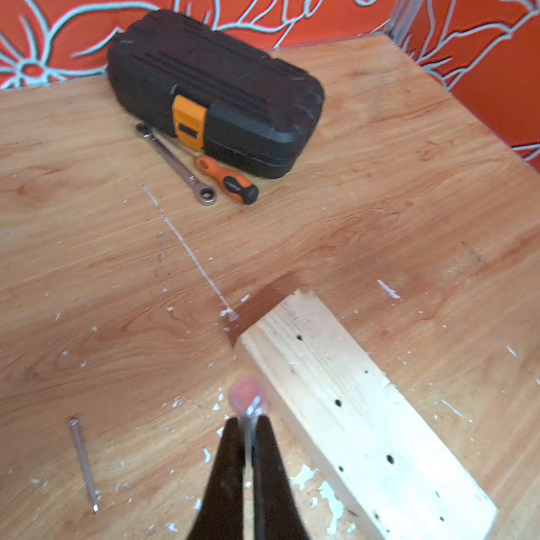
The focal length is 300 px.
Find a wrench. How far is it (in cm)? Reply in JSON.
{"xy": [178, 163], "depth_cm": 35.6}
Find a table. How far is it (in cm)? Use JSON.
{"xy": [0, 235], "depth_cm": 28.6}
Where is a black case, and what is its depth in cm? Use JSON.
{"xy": [234, 84], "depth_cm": 34.1}
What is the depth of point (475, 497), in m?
0.211
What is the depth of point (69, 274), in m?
0.279
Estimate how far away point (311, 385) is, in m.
0.228
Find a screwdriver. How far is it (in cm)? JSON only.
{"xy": [227, 181], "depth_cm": 33.5}
